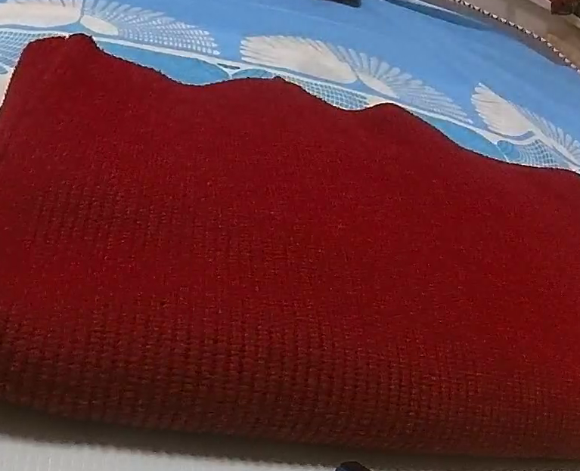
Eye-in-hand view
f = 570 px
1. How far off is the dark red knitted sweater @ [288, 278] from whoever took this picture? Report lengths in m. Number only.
0.23
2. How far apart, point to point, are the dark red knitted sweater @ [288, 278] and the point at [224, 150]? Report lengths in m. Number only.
0.10
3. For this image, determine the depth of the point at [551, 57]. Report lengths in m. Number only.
1.32
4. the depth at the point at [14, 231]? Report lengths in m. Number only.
0.19
